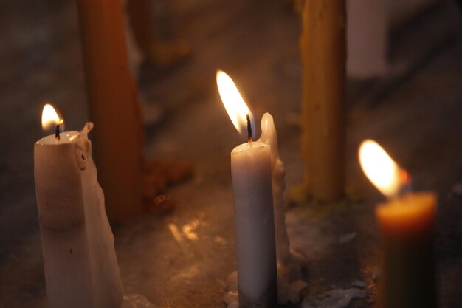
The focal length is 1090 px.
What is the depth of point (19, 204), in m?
0.670
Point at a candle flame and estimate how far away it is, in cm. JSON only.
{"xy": [234, 103], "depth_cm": 51.4}
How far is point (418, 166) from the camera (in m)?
0.693
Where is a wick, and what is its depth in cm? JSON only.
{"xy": [249, 129], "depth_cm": 50.0}
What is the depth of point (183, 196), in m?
0.676
